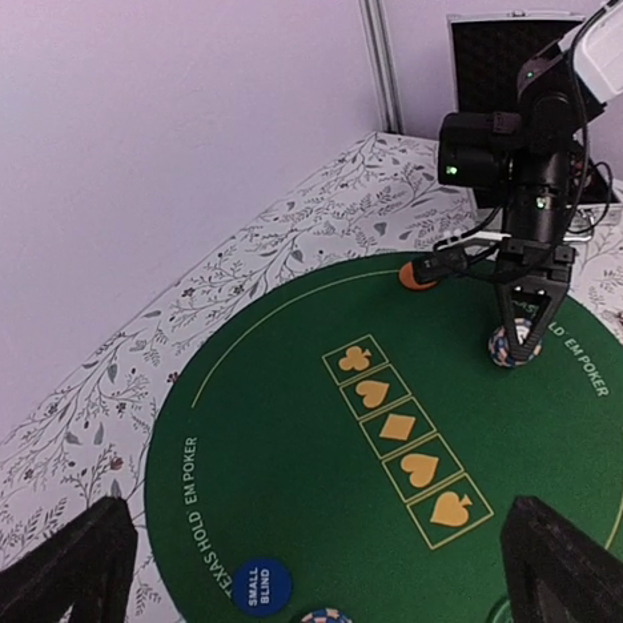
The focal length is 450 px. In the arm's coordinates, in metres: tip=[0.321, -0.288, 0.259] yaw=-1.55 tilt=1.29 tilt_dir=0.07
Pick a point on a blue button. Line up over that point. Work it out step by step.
Blue button: pixel (262, 583)
Spot straight below the gripper: below the picture
Offset right in the picture ~ -0.092 m
Offset up in the picture ~ 0.042 m
Picture right, in the arm's axes = (cos(yaw), sin(yaw)) = (cos(-1.55), sin(-1.55)) = (0.021, -1.000)
Picture up, in the arm's axes = (-sin(yaw), cos(yaw)) = (1.000, 0.021)
Move = offset right * picture right + offset up * picture up = -0.092 * (0.021, -1.000) + 0.042 * (1.000, 0.021) = (0.040, 0.093) m
Goal = tip + move = (0.321, -0.288) + (0.040, 0.093) = (0.361, -0.195) m
Distance to move = sqrt(0.040**2 + 0.093**2) = 0.101 m
Lined up before moving (within 0.02 m)? 0.101 >= 0.02, so no
